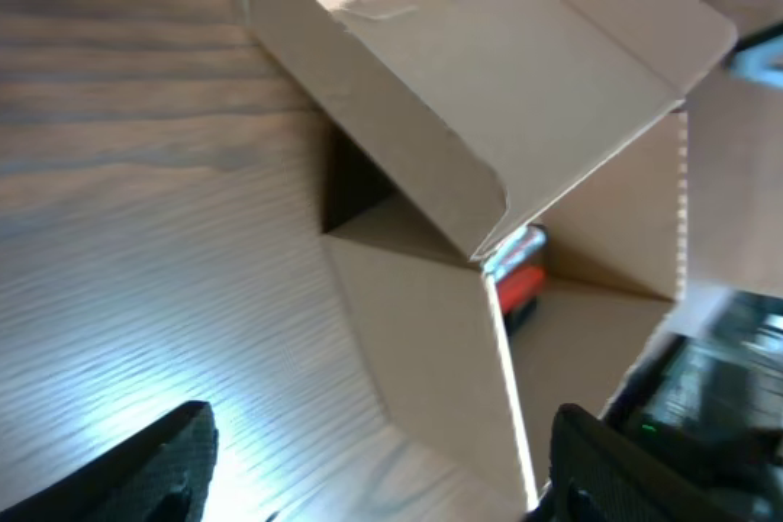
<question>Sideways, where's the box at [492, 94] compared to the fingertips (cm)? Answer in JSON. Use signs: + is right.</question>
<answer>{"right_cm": 5.2}</answer>
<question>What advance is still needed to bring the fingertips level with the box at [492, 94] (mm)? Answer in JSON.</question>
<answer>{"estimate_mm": 154}</answer>
